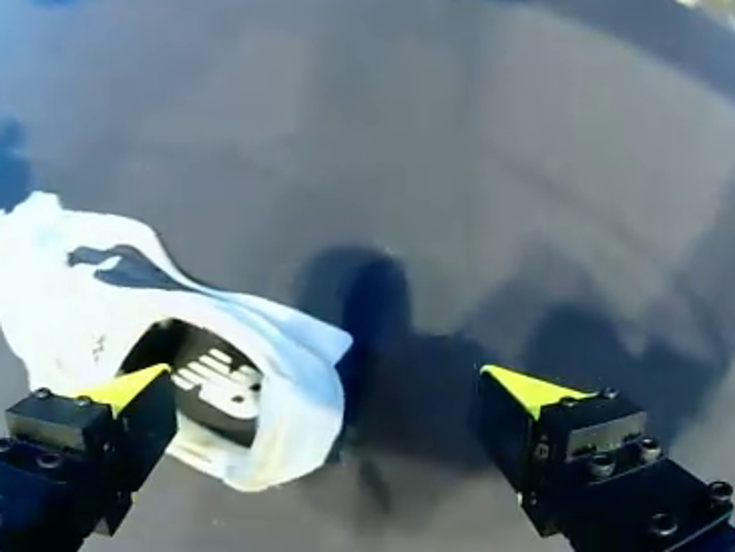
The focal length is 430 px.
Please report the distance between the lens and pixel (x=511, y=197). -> About 259 mm.
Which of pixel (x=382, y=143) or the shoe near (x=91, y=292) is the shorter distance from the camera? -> The shoe near (x=91, y=292).
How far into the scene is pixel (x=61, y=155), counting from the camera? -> About 276 mm.
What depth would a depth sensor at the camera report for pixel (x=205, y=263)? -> About 263 mm.
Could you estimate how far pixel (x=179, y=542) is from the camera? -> About 247 mm.
